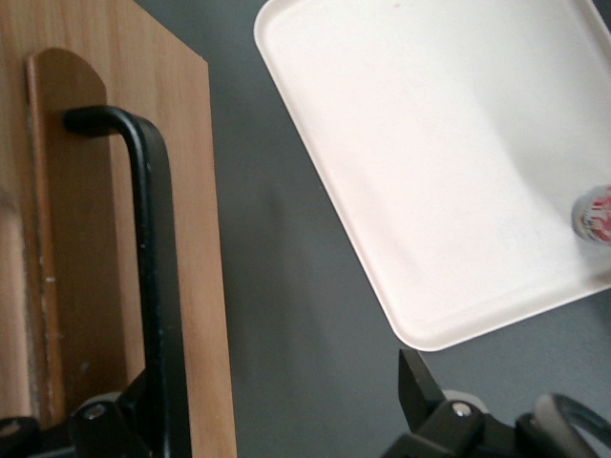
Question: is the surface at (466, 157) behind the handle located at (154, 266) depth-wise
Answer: Yes.

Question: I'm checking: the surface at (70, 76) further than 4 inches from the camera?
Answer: Yes.

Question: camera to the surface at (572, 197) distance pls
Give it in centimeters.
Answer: 32.2 centimeters.

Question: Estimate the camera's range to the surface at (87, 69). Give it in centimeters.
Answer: 13.8 centimeters.

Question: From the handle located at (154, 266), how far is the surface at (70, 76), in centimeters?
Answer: 7.8 centimeters.

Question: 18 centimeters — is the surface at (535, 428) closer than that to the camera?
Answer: Yes.

